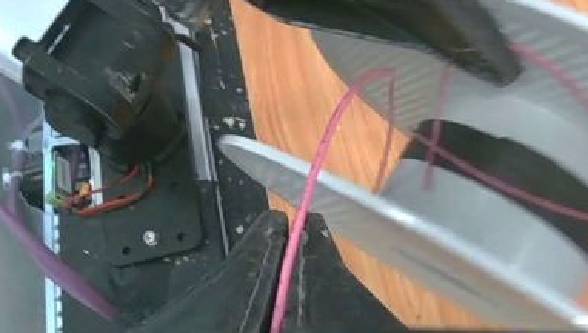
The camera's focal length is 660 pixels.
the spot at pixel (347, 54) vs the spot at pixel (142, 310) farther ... The spot at pixel (142, 310)
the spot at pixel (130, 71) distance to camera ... 381 millimeters
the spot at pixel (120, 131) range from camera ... 392 millimeters
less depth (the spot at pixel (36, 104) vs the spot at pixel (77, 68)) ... The spot at pixel (77, 68)
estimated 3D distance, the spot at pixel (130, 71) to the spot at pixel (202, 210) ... 131 millimeters
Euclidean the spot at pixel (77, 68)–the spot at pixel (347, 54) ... 181 millimeters
